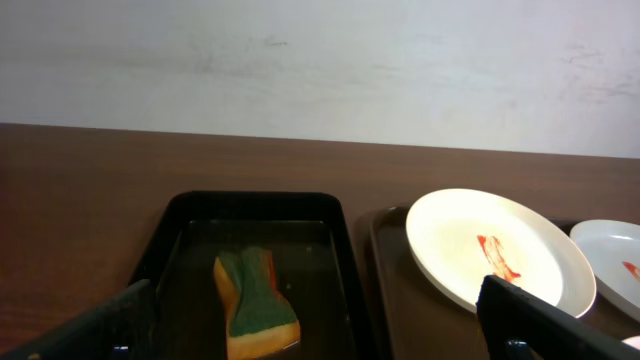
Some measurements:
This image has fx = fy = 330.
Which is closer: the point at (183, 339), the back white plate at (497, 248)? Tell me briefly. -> Pretty sure it's the point at (183, 339).
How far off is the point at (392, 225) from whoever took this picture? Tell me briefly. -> Its depth is about 16.0 inches.
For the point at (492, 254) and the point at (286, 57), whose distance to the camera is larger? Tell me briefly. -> The point at (286, 57) is the farther one.
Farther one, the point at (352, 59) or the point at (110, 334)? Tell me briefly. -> The point at (352, 59) is more distant.
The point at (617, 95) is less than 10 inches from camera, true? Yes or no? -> No
